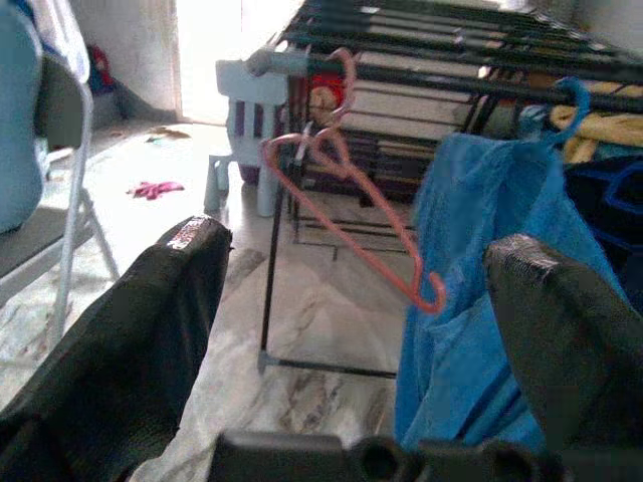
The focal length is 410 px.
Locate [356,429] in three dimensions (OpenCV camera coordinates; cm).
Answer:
(8.3, 45.4, 98.1)

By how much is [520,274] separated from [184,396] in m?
0.07

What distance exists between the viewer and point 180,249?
77 mm

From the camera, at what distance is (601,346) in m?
0.06

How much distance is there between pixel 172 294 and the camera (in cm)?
6.8

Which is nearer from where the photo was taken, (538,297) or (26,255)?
(538,297)

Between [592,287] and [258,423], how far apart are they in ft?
3.31

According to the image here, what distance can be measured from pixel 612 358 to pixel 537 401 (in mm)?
24

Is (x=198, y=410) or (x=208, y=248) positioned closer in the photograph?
(x=208, y=248)

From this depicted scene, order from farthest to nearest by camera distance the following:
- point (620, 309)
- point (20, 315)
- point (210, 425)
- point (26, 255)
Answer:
point (20, 315) → point (210, 425) → point (26, 255) → point (620, 309)

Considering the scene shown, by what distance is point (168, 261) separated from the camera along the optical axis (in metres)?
0.07

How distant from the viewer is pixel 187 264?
0.07 metres

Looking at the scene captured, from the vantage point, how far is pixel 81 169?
0.86m

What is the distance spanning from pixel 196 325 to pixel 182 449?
0.97 m

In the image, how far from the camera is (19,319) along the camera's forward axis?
3.824ft

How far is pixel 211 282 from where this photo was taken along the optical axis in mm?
88

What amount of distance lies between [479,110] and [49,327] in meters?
1.40

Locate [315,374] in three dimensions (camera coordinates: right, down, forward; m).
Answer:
(-0.014, 0.364, 1.110)

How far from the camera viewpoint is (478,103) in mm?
1228

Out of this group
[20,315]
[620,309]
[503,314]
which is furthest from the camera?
[20,315]

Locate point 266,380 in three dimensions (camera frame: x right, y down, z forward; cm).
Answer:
(-14.3, 36.8, 107.5)

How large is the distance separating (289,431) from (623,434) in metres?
0.99

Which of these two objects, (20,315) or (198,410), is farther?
(20,315)
